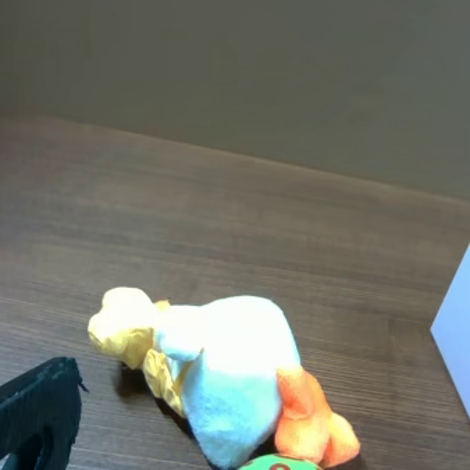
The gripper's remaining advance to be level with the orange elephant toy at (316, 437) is 10 centimeters.
